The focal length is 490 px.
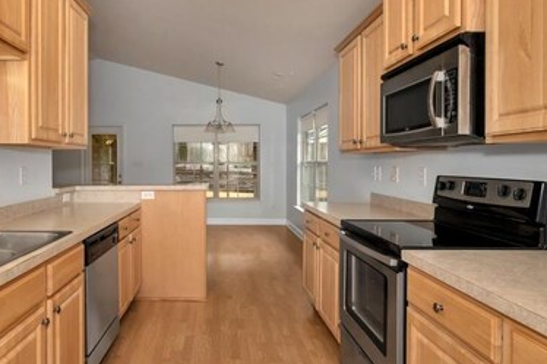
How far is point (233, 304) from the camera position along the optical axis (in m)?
4.12

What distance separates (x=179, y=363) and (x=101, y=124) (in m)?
7.44

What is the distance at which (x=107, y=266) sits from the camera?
109 inches

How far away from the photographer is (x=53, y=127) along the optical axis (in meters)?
2.68

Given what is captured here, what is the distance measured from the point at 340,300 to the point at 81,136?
1.97 metres

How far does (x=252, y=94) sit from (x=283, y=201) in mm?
2178

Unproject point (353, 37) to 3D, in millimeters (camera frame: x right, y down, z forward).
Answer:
(538, -1005, 3590)

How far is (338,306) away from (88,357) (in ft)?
4.70

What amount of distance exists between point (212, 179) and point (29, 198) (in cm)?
682

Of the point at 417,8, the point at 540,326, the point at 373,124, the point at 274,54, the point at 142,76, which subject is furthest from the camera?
the point at 142,76

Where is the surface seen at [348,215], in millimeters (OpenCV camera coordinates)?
(461, 217, 3164)

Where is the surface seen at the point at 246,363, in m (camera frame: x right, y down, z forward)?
(-0.17, 1.09, 2.91)

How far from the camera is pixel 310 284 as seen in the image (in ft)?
12.6

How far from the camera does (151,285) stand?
4110mm

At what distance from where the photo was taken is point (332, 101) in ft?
20.5

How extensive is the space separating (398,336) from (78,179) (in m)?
8.23

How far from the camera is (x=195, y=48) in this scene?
266 inches

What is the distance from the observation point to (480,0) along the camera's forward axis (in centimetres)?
190

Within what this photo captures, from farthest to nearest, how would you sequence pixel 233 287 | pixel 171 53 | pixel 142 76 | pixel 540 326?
pixel 142 76 > pixel 171 53 > pixel 233 287 > pixel 540 326

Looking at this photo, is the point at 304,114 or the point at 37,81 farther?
the point at 304,114

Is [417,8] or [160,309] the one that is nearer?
[417,8]

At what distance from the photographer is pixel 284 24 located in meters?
4.89

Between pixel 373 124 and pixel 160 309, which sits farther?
pixel 160 309
